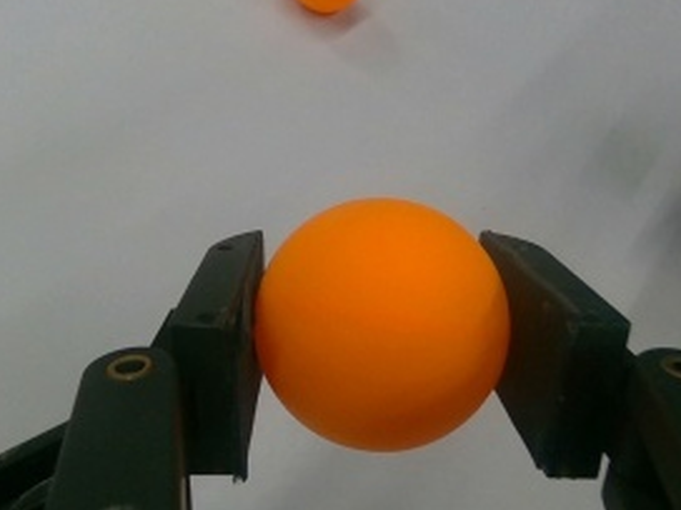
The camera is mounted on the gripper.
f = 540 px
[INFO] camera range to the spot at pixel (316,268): 83 millimetres.
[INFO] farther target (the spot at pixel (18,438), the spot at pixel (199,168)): The spot at pixel (199,168).
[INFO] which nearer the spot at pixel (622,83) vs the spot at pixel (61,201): The spot at pixel (61,201).
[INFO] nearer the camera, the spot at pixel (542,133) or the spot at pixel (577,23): The spot at pixel (542,133).
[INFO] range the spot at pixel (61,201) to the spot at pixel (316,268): 157 millimetres.
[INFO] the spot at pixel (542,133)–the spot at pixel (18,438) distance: 260 millimetres.
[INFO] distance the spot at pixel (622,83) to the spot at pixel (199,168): 240 millimetres.
